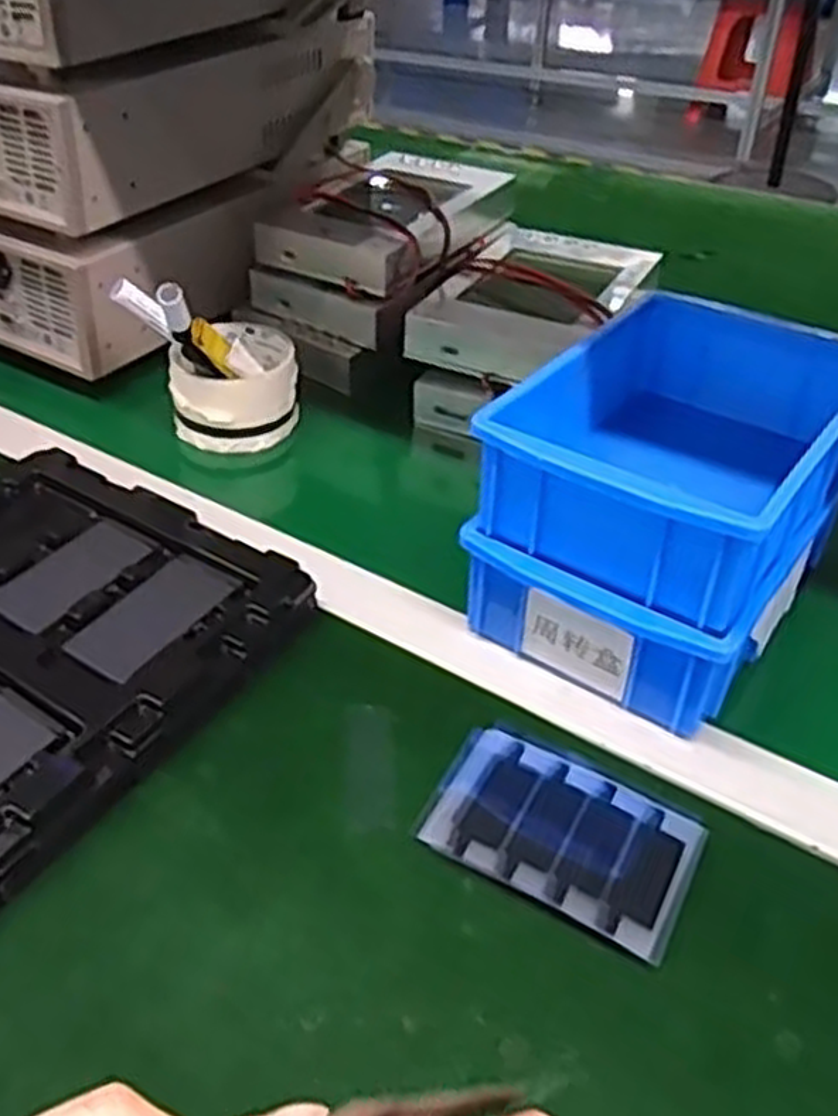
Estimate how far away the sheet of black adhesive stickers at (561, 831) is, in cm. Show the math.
Opposite edges: (443, 776), (684, 901)
Physical size: about 11.2 cm
Apparent size = sqrt((684 - 443)^2 + (901 - 776)^2) = 271 px
Focal length: about 1010 px
Depth = focal length * physical size / apparent size = 1010 * 11.2 / 271 = 41.7 cm
